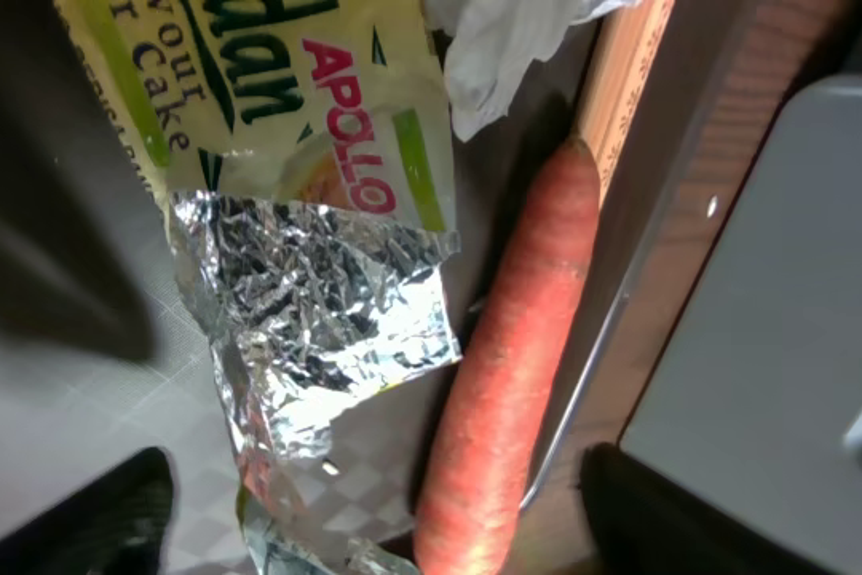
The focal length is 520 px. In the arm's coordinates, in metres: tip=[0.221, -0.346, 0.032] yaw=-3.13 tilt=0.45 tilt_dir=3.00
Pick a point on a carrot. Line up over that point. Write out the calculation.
Carrot: pixel (474, 484)
Spot straight below the gripper: (305, 356)
Gap right in the image ≈ 0.037 m
Gap up in the image ≈ -0.037 m
Image right, in the arm's axes = (cos(yaw), sin(yaw)) = (cos(-3.13), sin(-3.13)) = (-1.000, -0.012)
Image up, in the arm's axes = (-sin(yaw), cos(yaw)) = (0.012, -1.000)
Move = gap right * image right + gap up * image up = 0.037 * (-1.000, -0.012) + (-0.037) * (0.012, -1.000) = (-0.037, 0.037) m
Goal = tip + move = (0.221, -0.346) + (-0.037, 0.037) = (0.184, -0.309) m
Distance to move = sqrt((-0.037)^2 + 0.037^2) = 0.052 m
Lined up before moving (within 0.02 m)? 0.052 >= 0.02, so no
